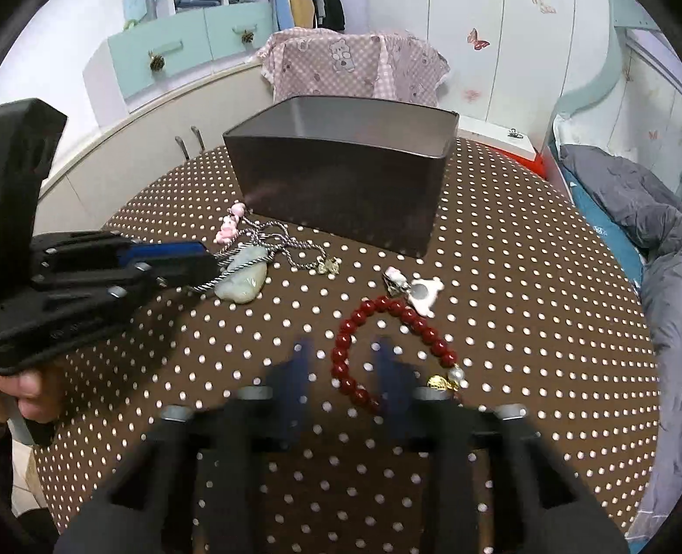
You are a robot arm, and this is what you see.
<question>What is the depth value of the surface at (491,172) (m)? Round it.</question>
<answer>0.22 m.</answer>
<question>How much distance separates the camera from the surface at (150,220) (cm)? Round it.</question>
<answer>21 cm.</answer>
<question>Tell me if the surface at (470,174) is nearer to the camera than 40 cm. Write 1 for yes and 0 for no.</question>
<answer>1</answer>
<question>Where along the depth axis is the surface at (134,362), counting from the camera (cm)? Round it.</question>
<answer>12 cm.</answer>
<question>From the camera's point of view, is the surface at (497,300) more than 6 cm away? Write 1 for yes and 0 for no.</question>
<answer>1</answer>
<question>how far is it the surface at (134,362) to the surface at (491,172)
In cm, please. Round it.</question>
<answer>33 cm.</answer>
